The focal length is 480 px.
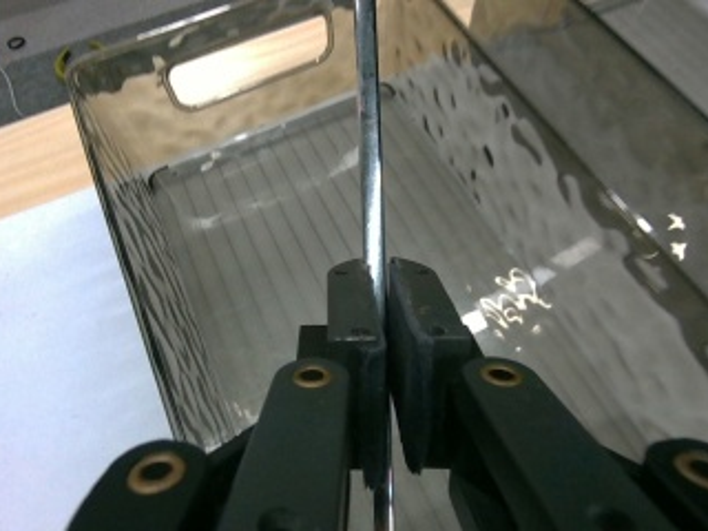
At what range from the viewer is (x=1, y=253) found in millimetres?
239

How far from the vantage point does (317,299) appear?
222 millimetres

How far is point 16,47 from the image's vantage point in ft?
4.314

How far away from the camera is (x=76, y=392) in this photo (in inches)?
8.08

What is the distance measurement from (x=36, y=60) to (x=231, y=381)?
4.910ft

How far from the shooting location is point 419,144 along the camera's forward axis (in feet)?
0.852

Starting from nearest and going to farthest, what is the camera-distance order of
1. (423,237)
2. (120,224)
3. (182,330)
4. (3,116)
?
(120,224) < (182,330) < (423,237) < (3,116)

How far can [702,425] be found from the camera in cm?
16.3

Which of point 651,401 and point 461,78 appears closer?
point 651,401

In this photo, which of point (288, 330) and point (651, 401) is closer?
point (651, 401)

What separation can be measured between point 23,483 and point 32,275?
0.323ft

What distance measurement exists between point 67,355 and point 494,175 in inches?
8.30

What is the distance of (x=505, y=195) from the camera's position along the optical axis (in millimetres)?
216

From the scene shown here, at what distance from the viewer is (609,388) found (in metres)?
0.201

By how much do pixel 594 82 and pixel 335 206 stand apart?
5.04 inches

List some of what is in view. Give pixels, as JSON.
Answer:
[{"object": "rod", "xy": [370, 167]}]

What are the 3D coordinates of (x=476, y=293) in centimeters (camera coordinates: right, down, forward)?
(5.6, 1.3, 22.1)

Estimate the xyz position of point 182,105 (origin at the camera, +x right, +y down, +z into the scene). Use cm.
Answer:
(-8.5, -8.0, 23.4)
